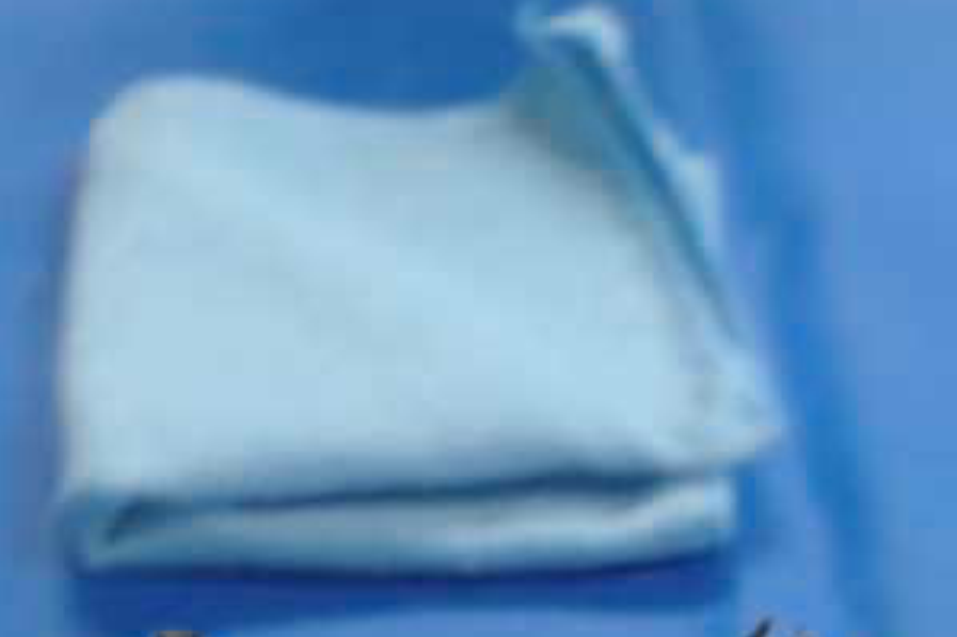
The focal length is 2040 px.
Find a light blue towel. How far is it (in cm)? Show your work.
Position in the image: (430, 340)
Endpoints: (61, 362), (717, 268)
Apparent size = √((717 - 61)² + (362 - 268)²) = 663 px
Real size ≈ 14.5 cm
Depth = focal length × real size / apparent size = 2040 × 14.5 / 663 = 44.6 cm
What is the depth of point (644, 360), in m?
0.435
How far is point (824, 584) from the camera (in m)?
0.409
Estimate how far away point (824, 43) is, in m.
0.540
